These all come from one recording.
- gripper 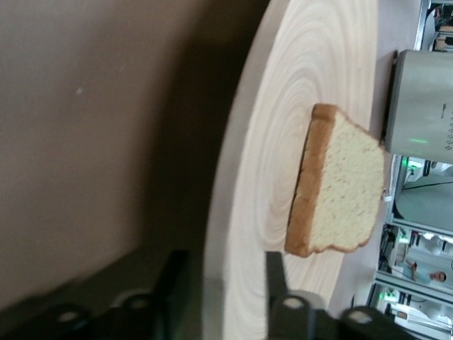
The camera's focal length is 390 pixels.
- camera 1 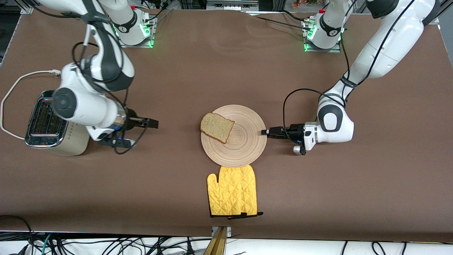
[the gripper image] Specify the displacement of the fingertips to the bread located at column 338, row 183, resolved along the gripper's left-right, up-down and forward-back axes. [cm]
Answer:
7.9 right, 0.6 up, 14.3 forward
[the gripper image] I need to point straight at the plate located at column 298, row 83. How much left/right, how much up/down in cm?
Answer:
4.0 right, 8.3 up
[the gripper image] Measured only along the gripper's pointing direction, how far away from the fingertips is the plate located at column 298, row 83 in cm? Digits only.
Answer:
9.0
